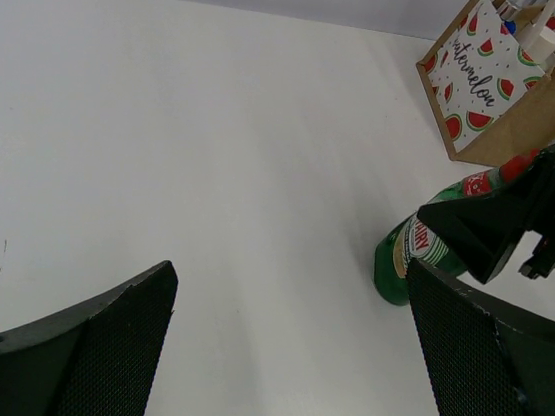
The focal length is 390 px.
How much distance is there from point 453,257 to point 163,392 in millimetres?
253

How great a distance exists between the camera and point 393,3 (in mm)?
690

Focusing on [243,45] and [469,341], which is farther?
[243,45]

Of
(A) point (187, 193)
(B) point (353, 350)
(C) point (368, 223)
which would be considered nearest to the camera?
(B) point (353, 350)

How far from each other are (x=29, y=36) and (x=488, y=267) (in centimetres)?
50.9

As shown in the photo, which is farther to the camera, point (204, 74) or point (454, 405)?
point (204, 74)

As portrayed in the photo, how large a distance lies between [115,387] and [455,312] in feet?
0.299

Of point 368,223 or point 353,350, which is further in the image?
point 368,223

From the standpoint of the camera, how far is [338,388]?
337mm

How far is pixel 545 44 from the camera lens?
52.2 cm

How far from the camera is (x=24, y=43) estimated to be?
0.435 m

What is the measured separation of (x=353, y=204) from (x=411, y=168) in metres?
0.124

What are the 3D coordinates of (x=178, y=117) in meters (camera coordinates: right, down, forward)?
(-0.110, -0.101, 0.445)

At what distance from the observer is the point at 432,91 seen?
2.075 ft

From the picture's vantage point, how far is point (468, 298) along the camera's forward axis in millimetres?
98

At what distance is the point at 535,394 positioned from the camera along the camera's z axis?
0.066m

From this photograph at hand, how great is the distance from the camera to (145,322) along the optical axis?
0.119 metres

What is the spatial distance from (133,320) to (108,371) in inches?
0.67

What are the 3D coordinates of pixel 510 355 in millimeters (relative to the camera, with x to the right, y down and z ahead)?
(46, 29, 74)

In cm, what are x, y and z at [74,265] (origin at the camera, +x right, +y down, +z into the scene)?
(-16.7, 4.8, 32.7)

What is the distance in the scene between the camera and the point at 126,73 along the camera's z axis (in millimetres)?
457

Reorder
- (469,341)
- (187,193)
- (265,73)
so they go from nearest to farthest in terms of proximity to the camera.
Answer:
(469,341), (187,193), (265,73)

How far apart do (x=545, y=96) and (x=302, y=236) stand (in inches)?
14.33
